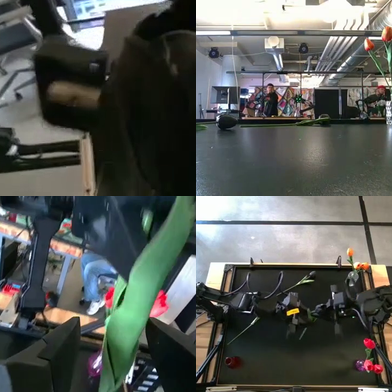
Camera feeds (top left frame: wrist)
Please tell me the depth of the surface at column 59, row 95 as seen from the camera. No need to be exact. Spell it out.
seventeen centimetres
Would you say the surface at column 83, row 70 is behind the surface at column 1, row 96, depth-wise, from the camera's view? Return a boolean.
false
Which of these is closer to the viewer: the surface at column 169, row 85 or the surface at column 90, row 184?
the surface at column 169, row 85
